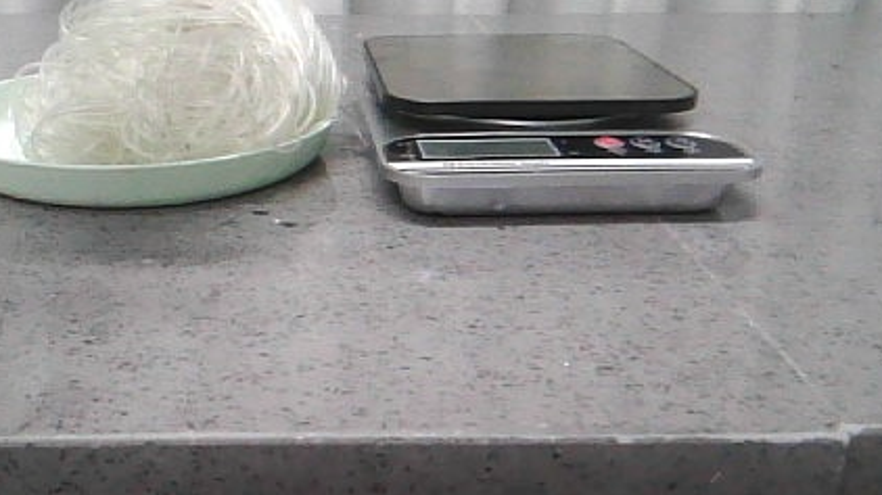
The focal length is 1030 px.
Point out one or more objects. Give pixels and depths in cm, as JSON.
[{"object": "silver black kitchen scale", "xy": [536, 124], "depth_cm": 43.2}]
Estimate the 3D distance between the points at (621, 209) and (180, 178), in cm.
17.0
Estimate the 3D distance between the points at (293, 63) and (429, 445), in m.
0.234
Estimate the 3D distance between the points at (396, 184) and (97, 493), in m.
0.179
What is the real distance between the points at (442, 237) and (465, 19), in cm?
50.4
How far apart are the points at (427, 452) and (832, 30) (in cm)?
76.4
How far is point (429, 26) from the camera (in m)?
0.908
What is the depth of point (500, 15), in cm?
85.7
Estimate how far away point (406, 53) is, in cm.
92.7
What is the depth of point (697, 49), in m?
0.927
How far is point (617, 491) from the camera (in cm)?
26.6
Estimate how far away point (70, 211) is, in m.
0.401
